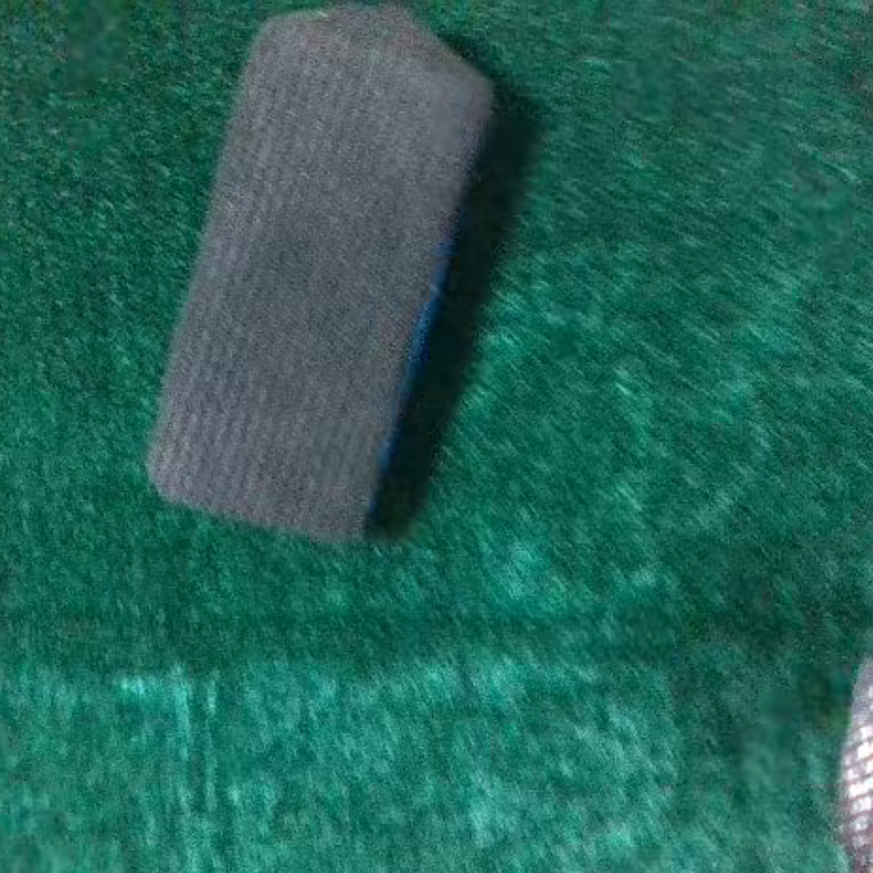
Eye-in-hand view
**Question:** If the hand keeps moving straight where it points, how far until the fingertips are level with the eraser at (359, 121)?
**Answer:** about 16 centimeters

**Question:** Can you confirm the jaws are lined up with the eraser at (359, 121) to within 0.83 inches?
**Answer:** no

